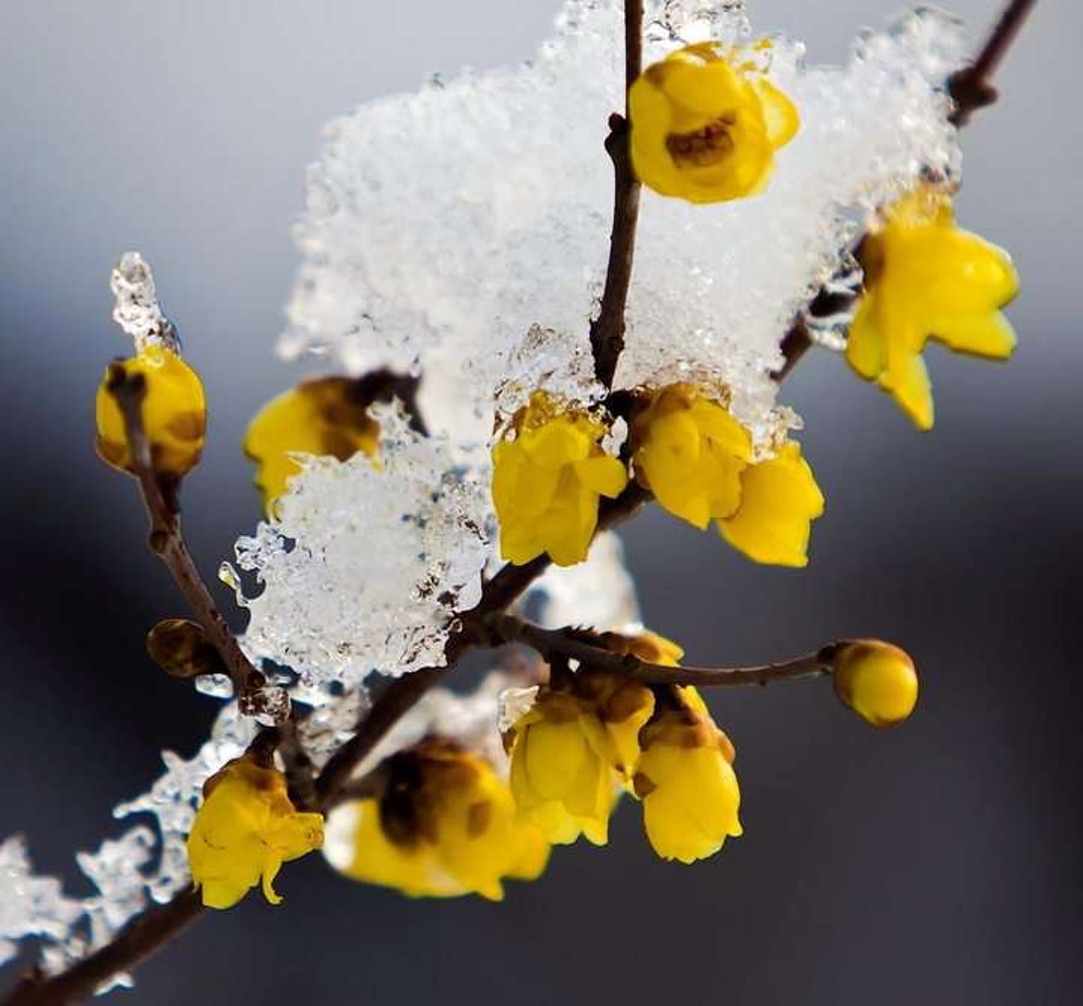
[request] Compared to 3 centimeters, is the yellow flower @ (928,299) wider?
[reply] no
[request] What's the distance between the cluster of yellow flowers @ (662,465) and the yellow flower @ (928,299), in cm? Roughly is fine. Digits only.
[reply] 3
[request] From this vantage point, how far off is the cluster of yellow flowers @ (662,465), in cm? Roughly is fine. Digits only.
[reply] 15
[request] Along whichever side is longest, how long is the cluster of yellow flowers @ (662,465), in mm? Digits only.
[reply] 29
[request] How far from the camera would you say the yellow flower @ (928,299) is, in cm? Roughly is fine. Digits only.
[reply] 16
